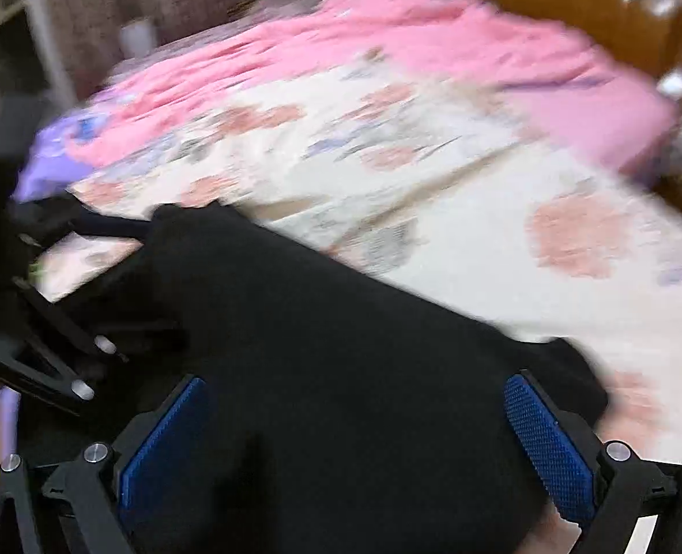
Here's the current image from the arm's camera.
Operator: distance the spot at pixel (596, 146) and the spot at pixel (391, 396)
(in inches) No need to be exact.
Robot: 29
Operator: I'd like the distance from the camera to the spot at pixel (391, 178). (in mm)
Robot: 326
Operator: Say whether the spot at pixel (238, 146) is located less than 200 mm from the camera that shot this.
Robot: No
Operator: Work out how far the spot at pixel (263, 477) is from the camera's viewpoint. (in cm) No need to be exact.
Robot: 11
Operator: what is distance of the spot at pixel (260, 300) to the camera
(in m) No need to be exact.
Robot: 0.16
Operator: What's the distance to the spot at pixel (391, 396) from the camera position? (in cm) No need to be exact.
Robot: 13
